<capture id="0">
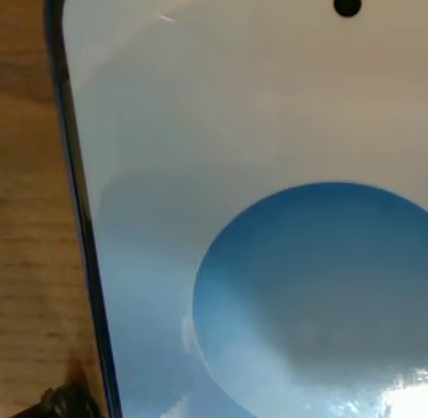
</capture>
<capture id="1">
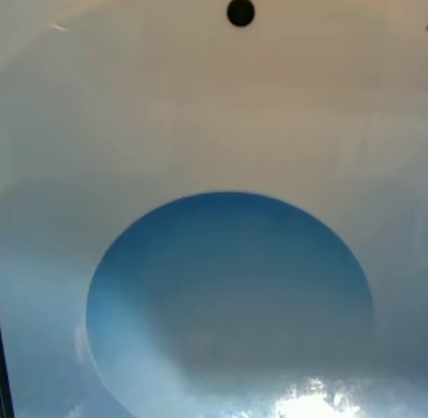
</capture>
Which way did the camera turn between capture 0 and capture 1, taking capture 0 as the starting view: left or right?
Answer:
Right.
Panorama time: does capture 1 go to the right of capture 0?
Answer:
Yes.
